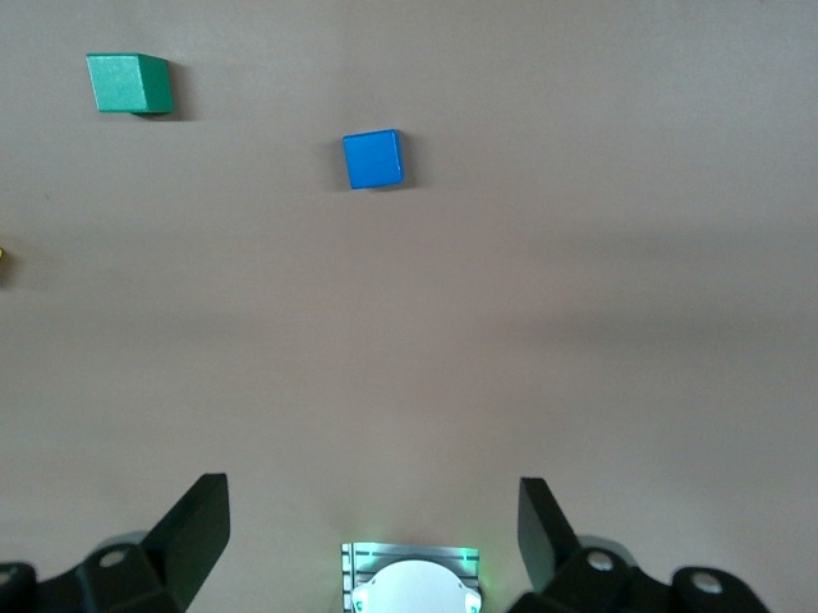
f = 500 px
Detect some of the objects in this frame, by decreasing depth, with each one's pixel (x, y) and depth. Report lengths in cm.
blue cube: [373, 160], 46.7 cm
green cube: [133, 83], 44.7 cm

